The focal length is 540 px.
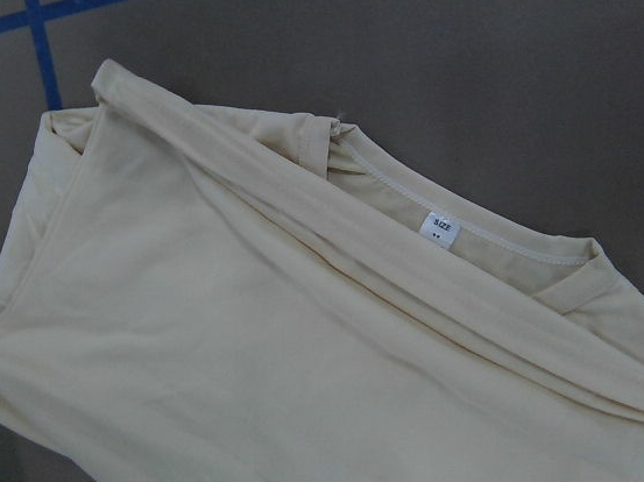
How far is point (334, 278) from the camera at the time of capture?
32.0cm

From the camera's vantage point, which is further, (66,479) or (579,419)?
(66,479)

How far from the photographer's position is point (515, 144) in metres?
0.307

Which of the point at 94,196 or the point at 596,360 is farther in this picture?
the point at 94,196

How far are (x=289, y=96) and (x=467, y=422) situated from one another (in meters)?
0.220

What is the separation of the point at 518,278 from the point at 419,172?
0.083 m

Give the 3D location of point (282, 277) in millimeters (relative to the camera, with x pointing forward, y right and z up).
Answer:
(330, -24, -22)

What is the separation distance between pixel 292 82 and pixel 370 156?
2.54 inches

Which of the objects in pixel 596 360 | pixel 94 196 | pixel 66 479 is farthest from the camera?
pixel 66 479

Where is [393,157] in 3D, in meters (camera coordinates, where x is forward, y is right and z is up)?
(0.317, 0.042, 0.049)

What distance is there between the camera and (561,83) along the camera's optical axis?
29.8cm

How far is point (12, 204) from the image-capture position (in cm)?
36.5

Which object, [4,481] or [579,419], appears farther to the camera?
[4,481]

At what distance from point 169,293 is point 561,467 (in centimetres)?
25.6

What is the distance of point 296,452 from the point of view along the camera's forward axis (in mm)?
338

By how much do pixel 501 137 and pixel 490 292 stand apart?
0.090 meters

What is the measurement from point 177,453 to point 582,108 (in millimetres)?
325

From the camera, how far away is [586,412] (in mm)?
298

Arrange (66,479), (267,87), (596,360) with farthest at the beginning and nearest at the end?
(66,479) → (267,87) → (596,360)

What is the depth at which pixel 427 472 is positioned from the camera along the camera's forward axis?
1.054 ft

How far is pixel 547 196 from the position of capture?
308 mm

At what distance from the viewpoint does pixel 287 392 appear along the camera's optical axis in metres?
0.338

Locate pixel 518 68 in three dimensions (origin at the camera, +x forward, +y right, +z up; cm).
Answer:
(30.1, 11.2, 9.8)
